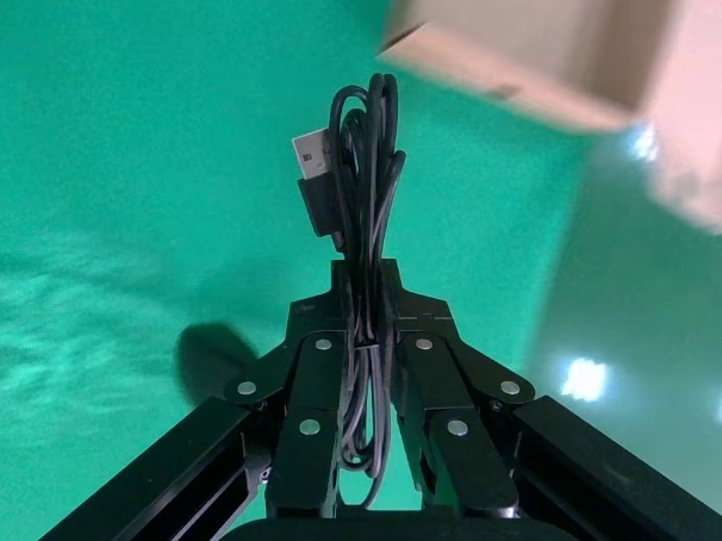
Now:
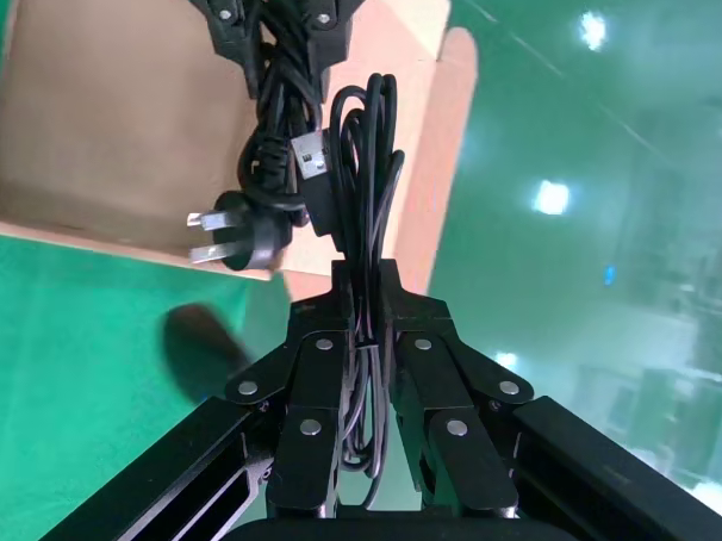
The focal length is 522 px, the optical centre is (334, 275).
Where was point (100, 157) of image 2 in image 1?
[470, 9]
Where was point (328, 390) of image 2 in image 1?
on the gripper
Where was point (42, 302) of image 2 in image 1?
[411, 136]
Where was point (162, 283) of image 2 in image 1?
[504, 137]
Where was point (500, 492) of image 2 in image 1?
on the gripper
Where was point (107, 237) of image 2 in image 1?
[469, 83]
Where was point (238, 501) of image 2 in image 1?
on the gripper
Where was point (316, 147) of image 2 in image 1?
moved
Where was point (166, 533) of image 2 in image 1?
on the gripper
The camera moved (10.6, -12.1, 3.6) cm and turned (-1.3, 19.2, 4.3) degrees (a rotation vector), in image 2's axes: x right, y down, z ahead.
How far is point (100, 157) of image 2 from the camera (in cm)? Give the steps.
Match in image 1: (470, 9)
Lens distortion: small
With the camera's turn undone = (470, 9) rotated by (1.3, -19.2, -4.3) degrees = (272, -3)
Shift in x = 272 − 100 = 172 px
Pixels from centre = 272 − 334 = -62 px
Depth = (focal length × move right − pixels from centre × move ahead) ÷ shift = (522 × 10.6 − (-62) × 3.6) ÷ 172 = (5533.2 − (-223.2)) ÷ 172 = 5756.4 ÷ 172 = 33.5 cm
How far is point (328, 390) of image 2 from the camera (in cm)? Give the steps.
Match in image 1: it moves with the camera, so can't triangulate
Depth by eye ≈ 10.0 cm
